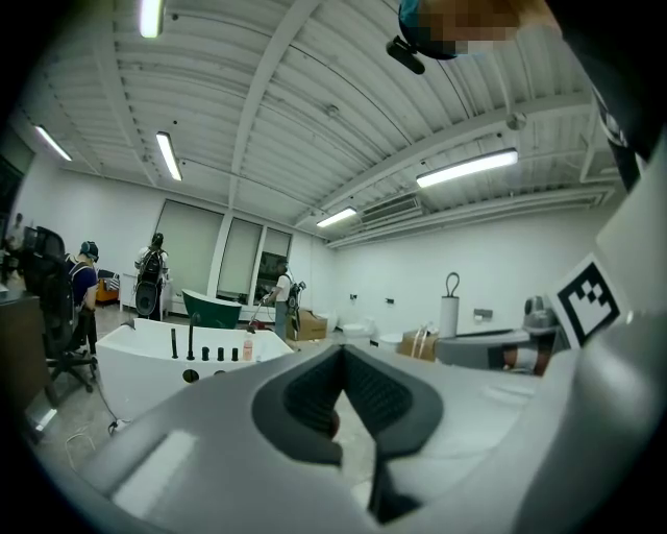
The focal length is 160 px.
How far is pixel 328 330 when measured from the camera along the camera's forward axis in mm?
3821

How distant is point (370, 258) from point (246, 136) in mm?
3351

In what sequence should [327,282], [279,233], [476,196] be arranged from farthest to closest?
[327,282], [279,233], [476,196]

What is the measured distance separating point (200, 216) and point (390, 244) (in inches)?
174.20

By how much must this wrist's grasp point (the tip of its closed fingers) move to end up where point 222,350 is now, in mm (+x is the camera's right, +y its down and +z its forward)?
(-743, 499, 696)

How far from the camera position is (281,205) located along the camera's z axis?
131.20 inches

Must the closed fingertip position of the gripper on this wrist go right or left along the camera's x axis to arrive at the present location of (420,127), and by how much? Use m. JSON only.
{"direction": "right", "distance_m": 0.864}

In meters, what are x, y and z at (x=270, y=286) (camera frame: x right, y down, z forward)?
(-1.731, 0.548, 3.898)

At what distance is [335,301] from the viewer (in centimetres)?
453.1

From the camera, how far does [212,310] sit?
7.992 ft

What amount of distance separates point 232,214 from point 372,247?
11.552 feet

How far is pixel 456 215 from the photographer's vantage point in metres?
2.007

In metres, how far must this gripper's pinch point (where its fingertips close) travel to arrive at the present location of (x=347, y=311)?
4.121

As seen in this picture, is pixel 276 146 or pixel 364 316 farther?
pixel 364 316

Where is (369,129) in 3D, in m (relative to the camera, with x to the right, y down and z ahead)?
(0.354, -1.474, 1.376)

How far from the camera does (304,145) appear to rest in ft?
5.517

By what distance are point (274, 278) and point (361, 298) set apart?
2.290 meters

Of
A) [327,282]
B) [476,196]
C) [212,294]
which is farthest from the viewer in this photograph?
[327,282]

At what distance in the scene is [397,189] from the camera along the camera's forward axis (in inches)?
90.54

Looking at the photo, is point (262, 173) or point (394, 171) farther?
point (262, 173)

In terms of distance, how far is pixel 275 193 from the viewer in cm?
285.8

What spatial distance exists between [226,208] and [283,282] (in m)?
2.598

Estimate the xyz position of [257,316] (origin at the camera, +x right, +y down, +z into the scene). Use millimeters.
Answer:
(-1968, 1281, 3580)

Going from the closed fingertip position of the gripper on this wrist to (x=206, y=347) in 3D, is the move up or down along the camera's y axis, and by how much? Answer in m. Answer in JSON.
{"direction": "down", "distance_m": 0.464}

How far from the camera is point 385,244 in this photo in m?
3.526

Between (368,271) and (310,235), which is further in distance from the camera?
(310,235)

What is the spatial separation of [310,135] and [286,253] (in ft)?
10.230
